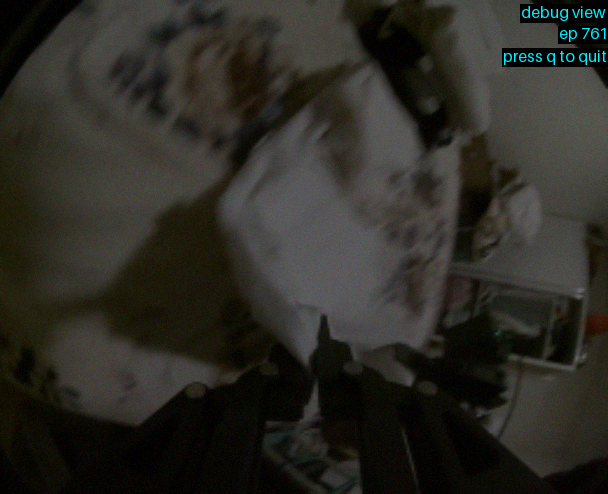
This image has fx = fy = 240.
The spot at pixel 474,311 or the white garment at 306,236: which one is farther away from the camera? Probably the spot at pixel 474,311.
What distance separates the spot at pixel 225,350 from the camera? Close to 17.3 centimetres.
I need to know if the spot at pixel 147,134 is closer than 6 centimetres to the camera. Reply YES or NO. NO
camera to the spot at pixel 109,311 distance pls The depth is 11.0 centimetres.
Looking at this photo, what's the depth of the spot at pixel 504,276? The depth is 191.5 centimetres.
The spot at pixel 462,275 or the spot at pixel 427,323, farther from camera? The spot at pixel 462,275, by depth.
